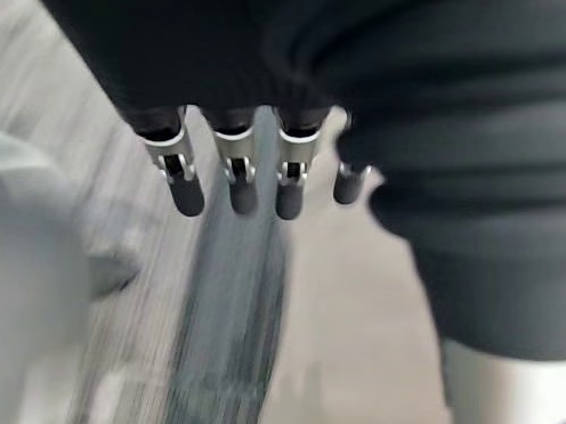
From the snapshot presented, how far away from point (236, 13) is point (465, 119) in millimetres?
44

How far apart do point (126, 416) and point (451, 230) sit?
0.520 m

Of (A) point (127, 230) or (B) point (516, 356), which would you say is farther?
(A) point (127, 230)

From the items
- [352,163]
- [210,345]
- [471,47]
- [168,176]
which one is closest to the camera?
[471,47]

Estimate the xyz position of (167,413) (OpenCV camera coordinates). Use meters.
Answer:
(-0.164, 0.285, 0.456)

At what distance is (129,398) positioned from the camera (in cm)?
44.2

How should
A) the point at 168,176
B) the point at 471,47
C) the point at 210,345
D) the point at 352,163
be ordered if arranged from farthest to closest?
the point at 210,345 → the point at 168,176 → the point at 352,163 → the point at 471,47

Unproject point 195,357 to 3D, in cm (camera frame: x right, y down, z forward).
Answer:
(-13.2, 21.9, 49.4)

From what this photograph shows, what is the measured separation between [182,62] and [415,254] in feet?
0.218

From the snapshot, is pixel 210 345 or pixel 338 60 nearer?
pixel 338 60

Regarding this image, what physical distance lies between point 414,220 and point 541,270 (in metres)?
0.022

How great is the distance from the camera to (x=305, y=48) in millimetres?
64

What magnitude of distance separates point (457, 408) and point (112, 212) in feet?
1.703

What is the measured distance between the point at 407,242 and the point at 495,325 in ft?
0.076

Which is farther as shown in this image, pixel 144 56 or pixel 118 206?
pixel 118 206

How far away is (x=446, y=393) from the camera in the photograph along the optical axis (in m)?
0.085

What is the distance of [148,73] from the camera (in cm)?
8.2

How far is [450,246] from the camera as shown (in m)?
0.066

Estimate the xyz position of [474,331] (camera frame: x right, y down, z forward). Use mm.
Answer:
(40, 25, 72)

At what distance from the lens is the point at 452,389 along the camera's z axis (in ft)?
0.271

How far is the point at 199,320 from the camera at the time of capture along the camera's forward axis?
1.682ft

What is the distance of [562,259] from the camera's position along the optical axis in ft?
0.195

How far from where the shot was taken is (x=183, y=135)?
13.0cm
